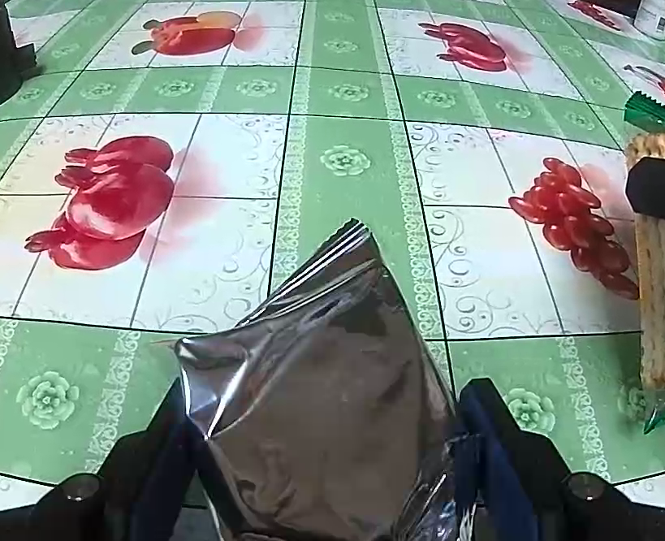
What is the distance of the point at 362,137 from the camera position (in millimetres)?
245

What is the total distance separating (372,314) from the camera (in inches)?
4.60

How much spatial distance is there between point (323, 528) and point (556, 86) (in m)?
0.337

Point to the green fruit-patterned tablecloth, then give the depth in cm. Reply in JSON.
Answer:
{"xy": [338, 99], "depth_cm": 27.0}

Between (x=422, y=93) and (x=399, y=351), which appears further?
(x=422, y=93)

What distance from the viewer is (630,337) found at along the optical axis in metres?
0.172

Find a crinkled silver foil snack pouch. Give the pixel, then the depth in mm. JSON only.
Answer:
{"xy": [329, 440], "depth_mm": 97}

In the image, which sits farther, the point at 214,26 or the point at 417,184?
the point at 214,26

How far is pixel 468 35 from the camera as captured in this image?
1.192 ft

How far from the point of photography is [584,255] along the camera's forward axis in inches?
7.90

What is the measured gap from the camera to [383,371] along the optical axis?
0.107 metres

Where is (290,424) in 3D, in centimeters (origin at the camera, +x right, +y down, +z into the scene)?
(-0.9, 3.1, 9.8)

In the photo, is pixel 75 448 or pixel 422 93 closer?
pixel 75 448

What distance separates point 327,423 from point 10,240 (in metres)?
0.166

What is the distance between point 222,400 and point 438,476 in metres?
0.047

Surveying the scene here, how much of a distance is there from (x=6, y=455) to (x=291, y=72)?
25.4cm

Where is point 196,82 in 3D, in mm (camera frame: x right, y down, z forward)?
(-81, -112, 275)

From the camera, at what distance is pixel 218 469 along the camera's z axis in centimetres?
9.3

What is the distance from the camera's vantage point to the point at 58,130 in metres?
0.236
